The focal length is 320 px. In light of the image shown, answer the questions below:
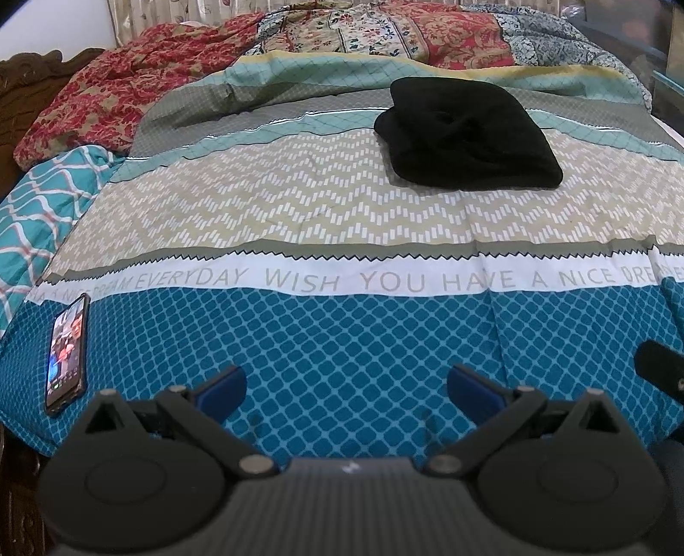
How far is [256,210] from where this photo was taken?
0.345 meters

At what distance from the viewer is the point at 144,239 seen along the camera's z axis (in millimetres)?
355

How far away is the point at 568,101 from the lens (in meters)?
0.492

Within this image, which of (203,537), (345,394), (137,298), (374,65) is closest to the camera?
(203,537)

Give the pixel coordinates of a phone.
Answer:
(66, 355)

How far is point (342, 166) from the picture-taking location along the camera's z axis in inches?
15.48

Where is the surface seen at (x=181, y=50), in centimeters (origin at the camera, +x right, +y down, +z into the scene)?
(-49.5, -70.4, 71.5)

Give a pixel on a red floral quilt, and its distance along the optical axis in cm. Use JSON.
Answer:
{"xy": [128, 88], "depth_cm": 60.7}

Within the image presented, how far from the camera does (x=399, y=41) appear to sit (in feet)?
1.794

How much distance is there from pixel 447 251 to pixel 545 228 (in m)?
0.115

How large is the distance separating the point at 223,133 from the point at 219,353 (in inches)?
19.98

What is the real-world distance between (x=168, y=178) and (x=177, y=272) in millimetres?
270

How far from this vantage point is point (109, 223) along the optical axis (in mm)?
420

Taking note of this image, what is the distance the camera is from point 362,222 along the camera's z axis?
313mm

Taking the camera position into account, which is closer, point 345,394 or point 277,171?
point 345,394

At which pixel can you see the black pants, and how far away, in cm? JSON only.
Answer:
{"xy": [468, 136], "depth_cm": 30.2}

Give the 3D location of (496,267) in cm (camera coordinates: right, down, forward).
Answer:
(13.1, -1.0, 25.3)

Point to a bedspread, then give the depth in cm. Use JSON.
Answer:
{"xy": [343, 222], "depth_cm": 31.8}

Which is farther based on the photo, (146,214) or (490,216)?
(146,214)

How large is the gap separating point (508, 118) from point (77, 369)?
1.837 ft

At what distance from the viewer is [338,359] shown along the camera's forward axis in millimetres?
215
